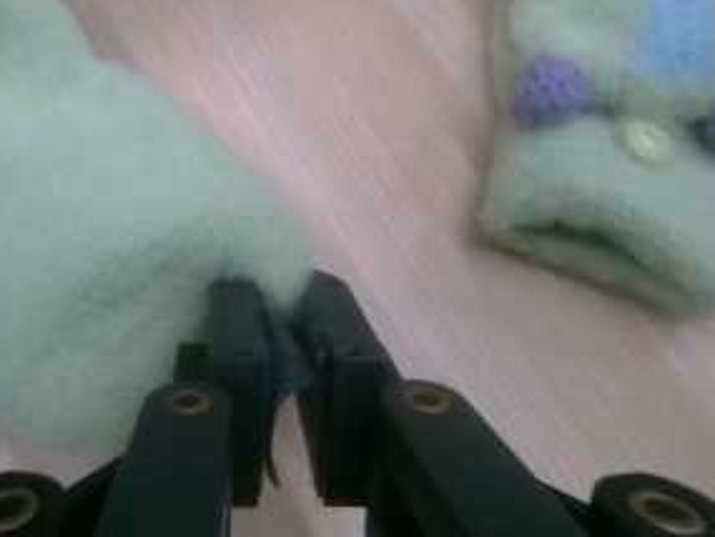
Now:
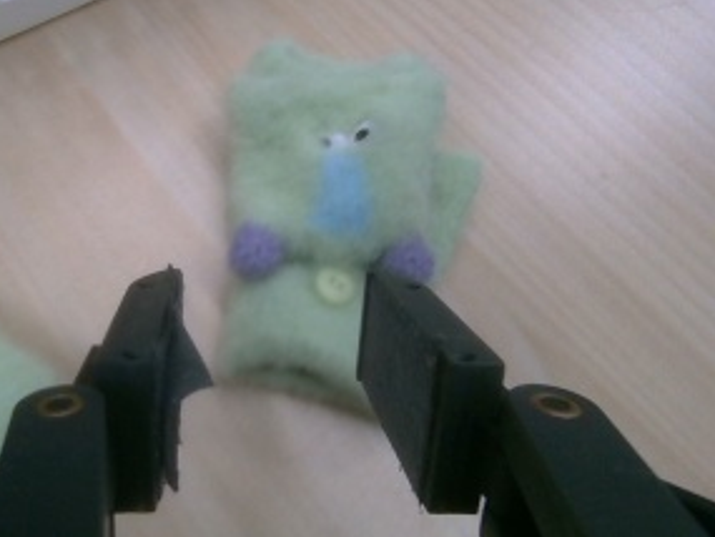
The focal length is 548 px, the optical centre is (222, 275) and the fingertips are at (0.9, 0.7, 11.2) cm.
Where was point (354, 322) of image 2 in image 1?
[675, 185]
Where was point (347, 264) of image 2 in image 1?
[668, 118]
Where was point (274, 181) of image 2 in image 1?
[577, 12]
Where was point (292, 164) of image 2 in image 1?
out of view
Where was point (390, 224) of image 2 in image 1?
out of view
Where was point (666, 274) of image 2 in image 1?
out of view
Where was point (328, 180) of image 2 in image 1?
[658, 10]
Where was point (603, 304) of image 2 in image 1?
out of view
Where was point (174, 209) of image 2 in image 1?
[422, 50]
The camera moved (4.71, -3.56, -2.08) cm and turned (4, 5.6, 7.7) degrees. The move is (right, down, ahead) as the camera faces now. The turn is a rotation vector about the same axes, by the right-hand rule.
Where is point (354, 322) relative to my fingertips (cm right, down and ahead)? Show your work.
Match in image 1: (675, 185)
Lens distortion: small
With the camera's turn undone = (675, 185) rotated by (-4, -5.6, -7.7) degrees = (575, 177)
Parallax in x = 575 - 354 = 221 px
Pixels from centre = 575 - 222 = 353 px
Depth = (focal length * move right - pixels from centre * move ahead) / parallax = (548 * 4.71 - 353 * (-2.08)) / 221 = (2581.08 - (-734.24)) / 221 = 3315.32 / 221 = 15.0 cm
Right of the camera = (x - centre x) * depth / focal length = (354 - 222) * 15.0 / 548 = 3.6 cm
Down from the camera = (y - centre y) * depth / focal length = (322 - 275) * 15.0 / 548 = 1.3 cm
Offset = (right, down, depth) - fingertips = (3.6, 1.3, 15.0) - (0.9, 0.7, 11.2) = (2.7, 0.6, 3.8) cm
Between the fingers? no
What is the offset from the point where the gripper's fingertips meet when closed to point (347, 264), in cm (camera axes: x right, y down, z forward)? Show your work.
Match in image 1: (668, 118)
Lens distortion: small
With the camera's turn undone = (668, 118) rotated by (-4, -5.6, -7.7) degrees = (558, 118)
Parallax in x = 558 - 347 = 211 px
Pixels from centre = 558 - 222 = 336 px
Depth = (focal length * move right - pixels from centre * move ahead) / parallax = (548 * 4.71 - 336 * (-2.08)) / 211 = (2581.08 - (-698.88)) / 211 = 3279.96 / 211 = 15.5 cm
Right of the camera = (x - centre x) * depth / focal length = (347 - 222) * 15.5 / 548 = 3.5 cm
Down from the camera = (y - centre y) * depth / focal length = (264 - 275) * 15.5 / 548 = -0.3 cm
Offset = (right, down, depth) - fingertips = (3.5, -0.3, 15.5) - (0.9, 0.7, 11.2) = (2.6, -1.0, 4.3) cm
Between the fingers? no
